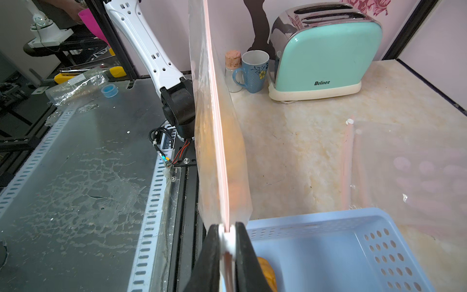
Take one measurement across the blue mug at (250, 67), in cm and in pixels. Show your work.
True span ≈ 8.2 cm
Edges: (242, 63), (265, 76)
Apparent span = √((265 - 242)² + (76 - 63)²) = 26 px
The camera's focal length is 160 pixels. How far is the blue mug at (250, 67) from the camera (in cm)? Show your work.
Distance from the camera = focal length · true span / apparent span = 160 · 8.2 / 26 = 50.5 cm
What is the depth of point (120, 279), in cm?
28.6
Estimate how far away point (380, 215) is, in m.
0.246
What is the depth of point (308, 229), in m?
0.281
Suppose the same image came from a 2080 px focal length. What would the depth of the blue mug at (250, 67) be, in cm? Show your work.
Distance from the camera = focal length · true span / apparent span = 2080 · 8.2 / 26 = 656.0 cm
